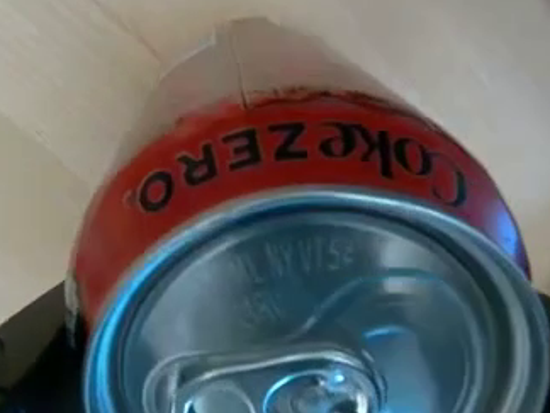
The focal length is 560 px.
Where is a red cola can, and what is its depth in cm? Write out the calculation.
Location: (303, 298)
Endpoints: (72, 264), (527, 264)
Apparent size = 527 - 72 = 455 px
True size ≈ 5.7 cm
Depth = focal length · true size / apparent size = 560 · 5.7 / 455 = 7.0 cm
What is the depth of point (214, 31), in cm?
16.5
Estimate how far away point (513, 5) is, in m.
0.165
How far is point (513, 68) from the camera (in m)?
0.172
